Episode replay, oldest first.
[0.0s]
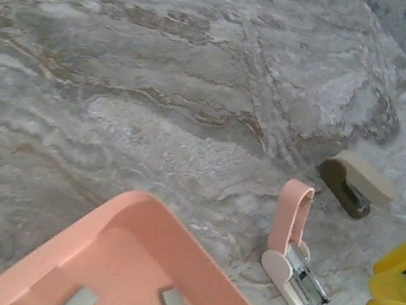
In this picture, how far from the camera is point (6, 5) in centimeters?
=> 30.2
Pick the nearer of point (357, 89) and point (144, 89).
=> point (144, 89)
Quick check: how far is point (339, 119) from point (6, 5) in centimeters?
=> 35.4
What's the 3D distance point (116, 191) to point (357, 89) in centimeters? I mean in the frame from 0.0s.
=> 36.2
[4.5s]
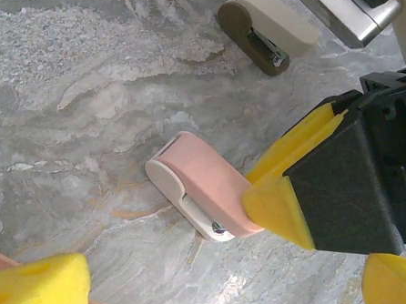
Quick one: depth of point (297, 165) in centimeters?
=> 14.2
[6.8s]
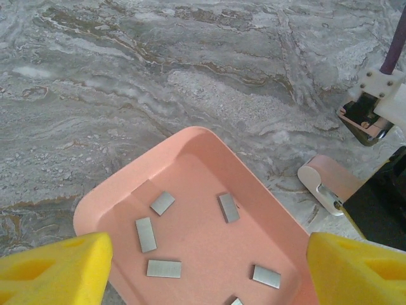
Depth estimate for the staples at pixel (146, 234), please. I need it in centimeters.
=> 20.6
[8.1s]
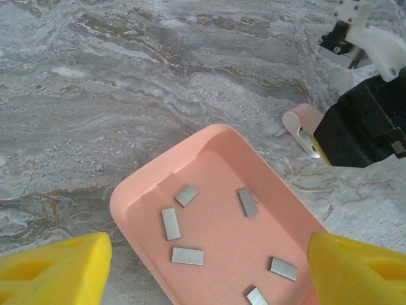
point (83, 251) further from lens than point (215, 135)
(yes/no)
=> No
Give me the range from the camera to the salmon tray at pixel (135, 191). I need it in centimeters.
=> 22.3
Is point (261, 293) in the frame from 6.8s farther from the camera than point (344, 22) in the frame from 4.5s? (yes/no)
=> Yes
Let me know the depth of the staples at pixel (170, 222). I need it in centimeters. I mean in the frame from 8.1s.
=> 22.0
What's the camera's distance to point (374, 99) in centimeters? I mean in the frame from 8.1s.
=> 18.2
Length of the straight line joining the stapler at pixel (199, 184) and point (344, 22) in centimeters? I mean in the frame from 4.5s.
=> 9.6
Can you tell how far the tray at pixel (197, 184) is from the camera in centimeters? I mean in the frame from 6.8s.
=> 23.9
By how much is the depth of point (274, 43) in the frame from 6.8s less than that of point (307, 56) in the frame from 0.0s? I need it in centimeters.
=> 11.9
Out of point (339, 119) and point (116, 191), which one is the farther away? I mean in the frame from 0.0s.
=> point (339, 119)
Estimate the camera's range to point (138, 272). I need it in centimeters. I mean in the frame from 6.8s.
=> 19.7
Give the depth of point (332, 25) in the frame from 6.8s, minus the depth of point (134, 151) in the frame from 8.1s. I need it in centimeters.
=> 17.6
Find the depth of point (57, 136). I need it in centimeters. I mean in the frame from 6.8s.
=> 22.8
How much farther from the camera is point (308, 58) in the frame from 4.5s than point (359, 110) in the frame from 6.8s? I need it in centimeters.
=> 10.0
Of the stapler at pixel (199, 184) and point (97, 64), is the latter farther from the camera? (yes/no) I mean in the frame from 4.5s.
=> Yes
